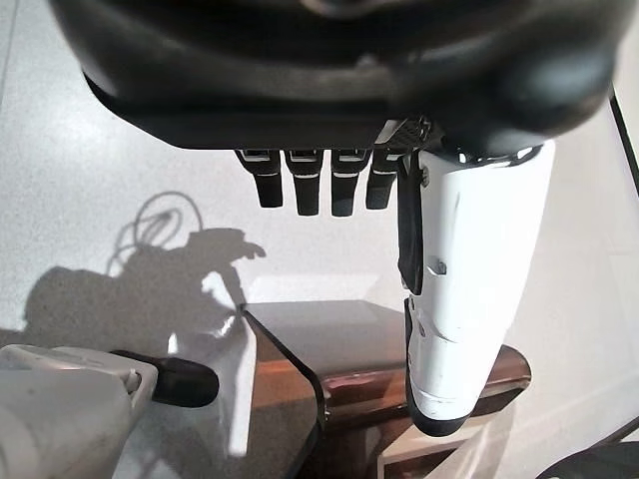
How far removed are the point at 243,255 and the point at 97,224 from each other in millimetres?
255

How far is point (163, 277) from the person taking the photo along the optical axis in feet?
1.944

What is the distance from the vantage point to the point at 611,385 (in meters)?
1.193

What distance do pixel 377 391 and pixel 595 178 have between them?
4.902 ft

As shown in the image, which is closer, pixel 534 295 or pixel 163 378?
pixel 163 378

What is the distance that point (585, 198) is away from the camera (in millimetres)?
1255

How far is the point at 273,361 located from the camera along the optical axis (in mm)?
659

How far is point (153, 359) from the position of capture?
0.558m

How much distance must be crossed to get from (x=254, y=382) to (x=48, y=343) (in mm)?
346

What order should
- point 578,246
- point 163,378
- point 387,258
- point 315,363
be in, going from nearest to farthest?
point 315,363, point 163,378, point 387,258, point 578,246

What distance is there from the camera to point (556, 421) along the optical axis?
1.043 m

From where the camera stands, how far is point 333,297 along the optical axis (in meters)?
0.738

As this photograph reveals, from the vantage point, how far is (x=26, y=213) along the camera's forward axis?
1.696 ft

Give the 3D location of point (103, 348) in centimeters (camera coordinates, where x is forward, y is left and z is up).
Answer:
(53.9, 37.6, -19.1)

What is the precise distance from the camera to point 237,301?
645 mm

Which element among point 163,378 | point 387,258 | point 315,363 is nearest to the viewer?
point 315,363

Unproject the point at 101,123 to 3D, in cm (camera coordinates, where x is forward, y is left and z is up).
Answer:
(57.6, 40.6, 19.9)

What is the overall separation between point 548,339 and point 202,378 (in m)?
1.072

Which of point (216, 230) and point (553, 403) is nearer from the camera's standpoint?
point (216, 230)

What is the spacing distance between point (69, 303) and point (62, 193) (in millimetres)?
185

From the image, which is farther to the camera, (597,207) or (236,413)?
(597,207)

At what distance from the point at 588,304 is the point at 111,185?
1517 millimetres

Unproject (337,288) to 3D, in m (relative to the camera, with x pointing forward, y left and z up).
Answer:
(0.744, -0.021, -0.126)
